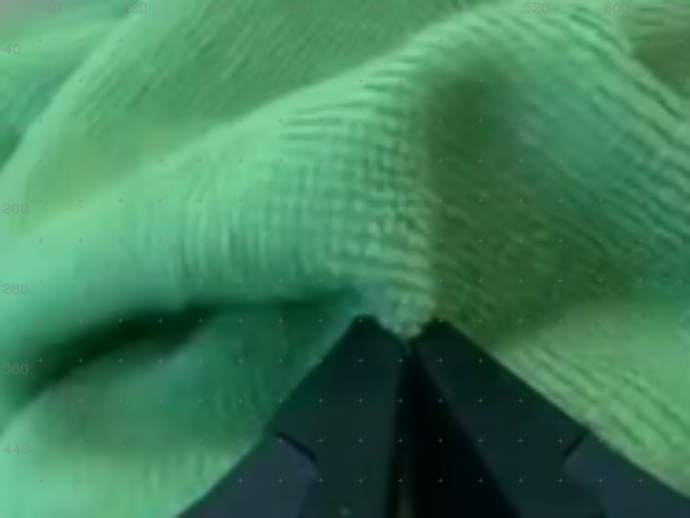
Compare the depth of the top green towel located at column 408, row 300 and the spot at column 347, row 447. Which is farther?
The top green towel located at column 408, row 300
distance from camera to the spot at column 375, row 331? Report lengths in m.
0.100 meters
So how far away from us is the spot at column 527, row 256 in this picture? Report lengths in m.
0.111 meters
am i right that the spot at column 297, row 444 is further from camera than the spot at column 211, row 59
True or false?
False
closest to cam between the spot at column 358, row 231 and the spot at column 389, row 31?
The spot at column 358, row 231
